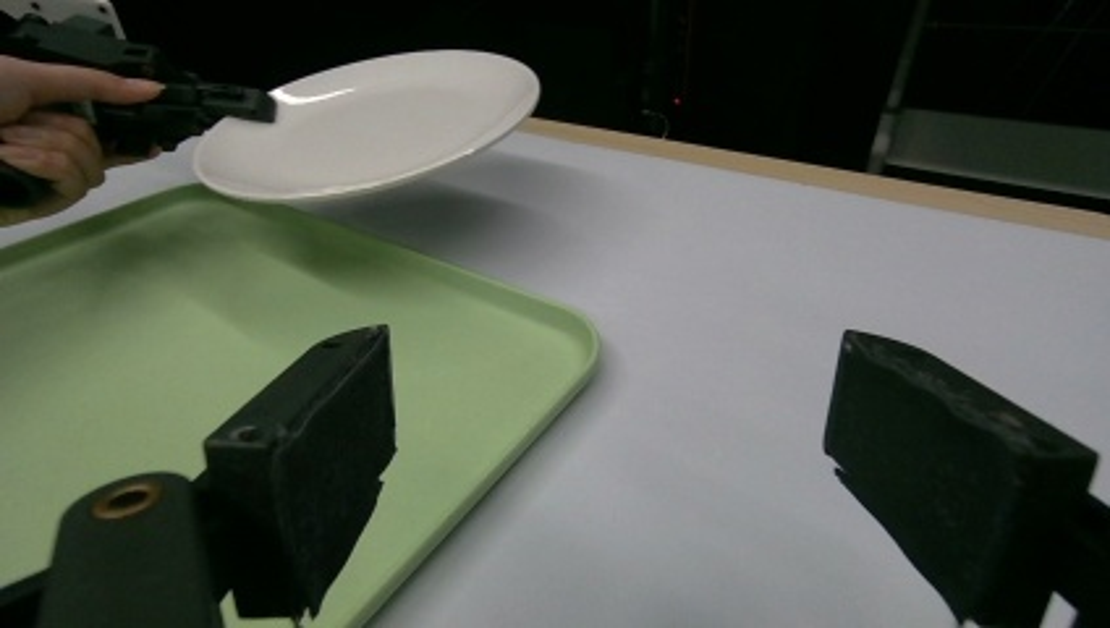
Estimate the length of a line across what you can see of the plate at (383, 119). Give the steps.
Actual size ≈ 20.1 cm
Edge pixels: (198, 174), (535, 77)
Size in pixels = √((535 - 198)² + (174 - 77)²) = 351 px
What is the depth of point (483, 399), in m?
0.250
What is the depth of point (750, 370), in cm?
25.9
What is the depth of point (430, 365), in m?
0.270
